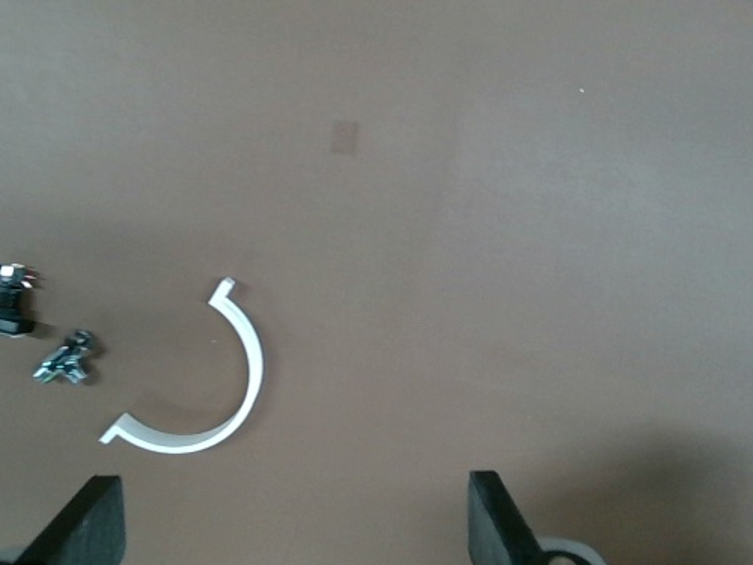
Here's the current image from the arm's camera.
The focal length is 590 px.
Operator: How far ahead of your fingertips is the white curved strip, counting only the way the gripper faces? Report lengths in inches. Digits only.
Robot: 14.8
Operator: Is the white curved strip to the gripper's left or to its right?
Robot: left
